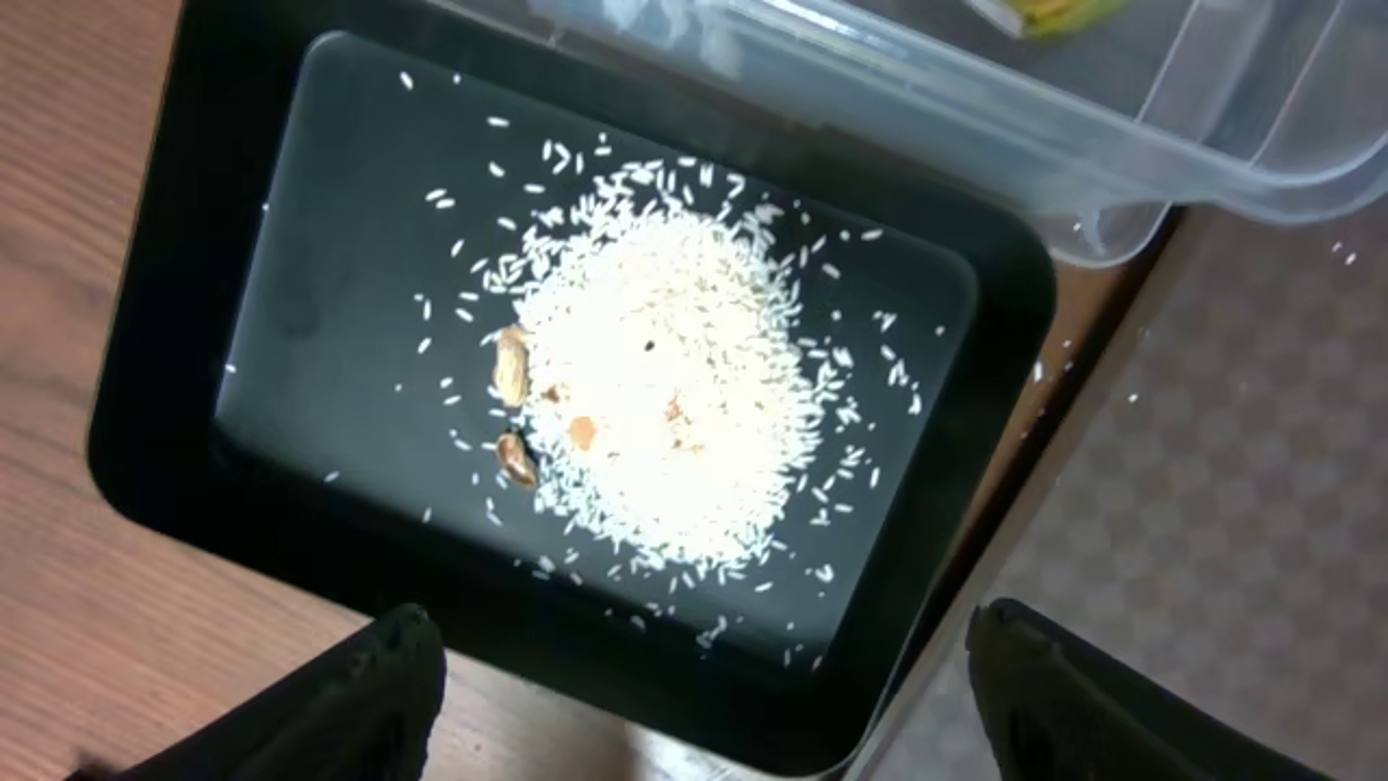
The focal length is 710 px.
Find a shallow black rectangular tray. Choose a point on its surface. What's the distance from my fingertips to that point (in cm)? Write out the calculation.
Where the fingertips would meet: at (692, 641), depth: about 9.5 cm
Shallow black rectangular tray: at (209, 463), depth: about 26.8 cm
Ahead = object depth - fingertip depth = 26.8 - 9.5 = 17.3 cm
Right of the fingertips: about -18.7 cm
Down from the fingertips: about -0.6 cm
Total distance = sqrt(ahead^2 + right^2 + down^2) = sqrt(17.3^2 + (-18.7)^2 + (-0.6)^2) = 25.5 cm
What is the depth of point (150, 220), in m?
0.223
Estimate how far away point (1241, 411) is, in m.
0.234
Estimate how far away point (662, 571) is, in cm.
26.0
